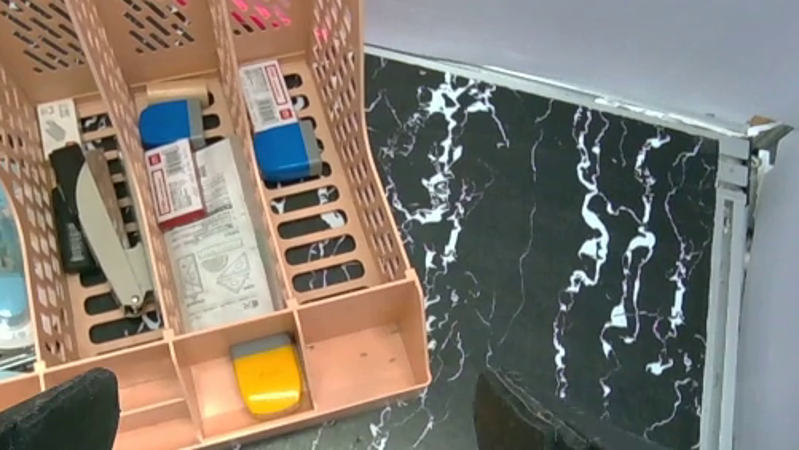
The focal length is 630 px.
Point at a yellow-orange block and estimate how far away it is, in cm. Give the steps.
Location: (267, 375)
Edges: (259, 340), (280, 415)
Span in the image = sqrt((280 - 259)^2 + (415 - 340)^2) = 78 px
Physical span: about 5.3 cm
Distance = focal length * physical span / span in the image = 630 * 5.3 / 78 = 42.8 cm
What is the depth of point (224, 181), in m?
0.501
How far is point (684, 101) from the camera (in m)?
0.575
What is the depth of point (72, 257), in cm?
47.6
